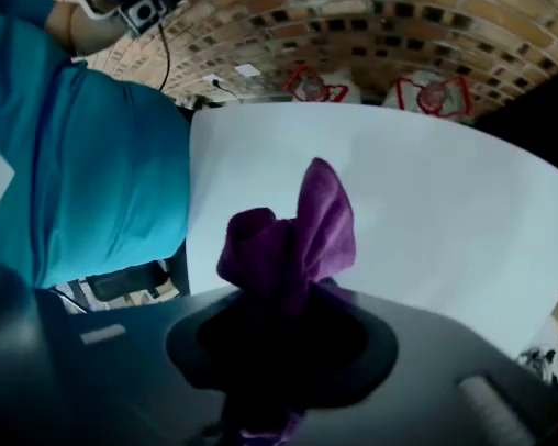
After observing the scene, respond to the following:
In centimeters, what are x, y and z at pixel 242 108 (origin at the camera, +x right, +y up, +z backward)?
(-6.3, 18.9, -23.5)

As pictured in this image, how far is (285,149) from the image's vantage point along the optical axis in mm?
221

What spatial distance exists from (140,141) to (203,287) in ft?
1.213

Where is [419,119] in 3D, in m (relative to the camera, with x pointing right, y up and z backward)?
(0.162, 0.115, -0.133)

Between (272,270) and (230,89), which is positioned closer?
(272,270)

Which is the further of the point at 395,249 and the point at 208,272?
the point at 208,272

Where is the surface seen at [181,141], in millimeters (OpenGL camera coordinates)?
(-212, 172, -303)

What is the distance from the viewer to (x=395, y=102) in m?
0.360

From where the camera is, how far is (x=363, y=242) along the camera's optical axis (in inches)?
8.00

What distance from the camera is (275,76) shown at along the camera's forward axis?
1.963 ft

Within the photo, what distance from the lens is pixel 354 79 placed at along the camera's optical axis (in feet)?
1.622

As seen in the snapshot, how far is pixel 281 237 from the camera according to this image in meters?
0.104

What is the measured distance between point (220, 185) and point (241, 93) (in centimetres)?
92.6

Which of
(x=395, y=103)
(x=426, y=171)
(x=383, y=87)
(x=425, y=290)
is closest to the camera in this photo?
(x=426, y=171)

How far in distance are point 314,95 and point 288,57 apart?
0.855 ft

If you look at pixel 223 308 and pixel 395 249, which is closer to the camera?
pixel 223 308

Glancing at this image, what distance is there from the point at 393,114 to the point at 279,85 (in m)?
0.799

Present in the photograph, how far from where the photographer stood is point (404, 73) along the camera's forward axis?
1.146ft

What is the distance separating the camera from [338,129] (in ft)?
0.592

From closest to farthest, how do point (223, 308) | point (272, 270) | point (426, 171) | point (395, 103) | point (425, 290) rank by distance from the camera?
point (223, 308)
point (272, 270)
point (426, 171)
point (425, 290)
point (395, 103)

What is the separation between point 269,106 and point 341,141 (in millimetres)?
122

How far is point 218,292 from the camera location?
9.2 cm

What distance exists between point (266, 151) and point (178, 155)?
20.8 cm
